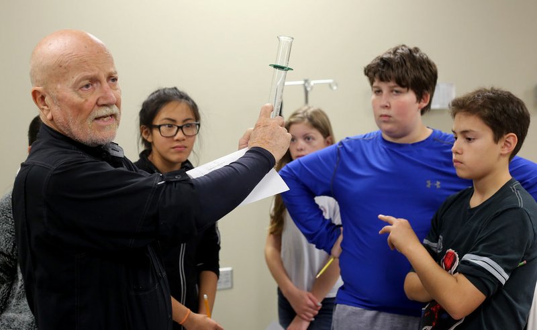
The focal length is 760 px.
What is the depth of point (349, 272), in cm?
220.2
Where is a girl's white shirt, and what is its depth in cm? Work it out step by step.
Pixel: (307, 252)
Endpoints: (300, 288), (317, 197)
Span in pixels = √((317 − 300)² + (288 − 197)²) = 93 px
Actual span ≈ 33.0 cm
Distance = focal length × actual span ÷ span in pixels = 760 × 33.0 ÷ 93 = 269.7 cm
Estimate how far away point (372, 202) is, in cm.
216.0
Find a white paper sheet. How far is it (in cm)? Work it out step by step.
Pixel: (259, 190)
Endpoints: (188, 171), (287, 190)
Span in pixels = √((287 − 188)² + (190 − 171)²) = 101 px
Actual span ≈ 23.4 cm
Distance = focal length × actual span ÷ span in pixels = 760 × 23.4 ÷ 101 = 176.1 cm
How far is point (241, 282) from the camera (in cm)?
338.6
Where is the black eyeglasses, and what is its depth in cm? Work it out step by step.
Pixel: (176, 128)
Endpoints: (150, 126), (199, 129)
Span in pixels = √((199 − 150)² + (129 − 126)²) = 49 px
Actual span ≈ 14.8 cm
Distance = focal length × actual span ÷ span in pixels = 760 × 14.8 ÷ 49 = 229.6 cm
